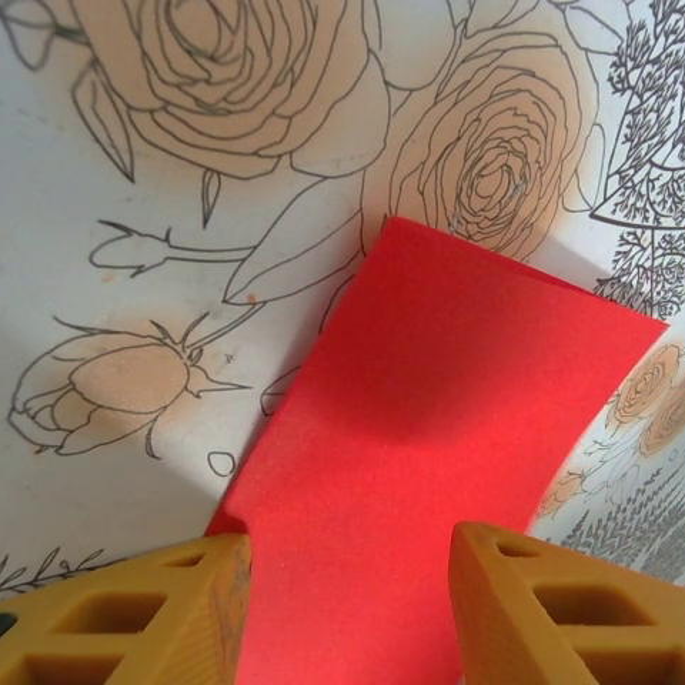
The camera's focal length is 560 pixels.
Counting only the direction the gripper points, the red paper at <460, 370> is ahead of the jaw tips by 16 millimetres.
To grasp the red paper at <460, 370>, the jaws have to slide right.
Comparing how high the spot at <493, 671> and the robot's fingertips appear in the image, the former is lower.
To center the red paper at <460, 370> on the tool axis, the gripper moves 19 millimetres right and 26 millimetres up.
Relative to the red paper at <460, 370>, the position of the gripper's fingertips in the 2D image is lower.
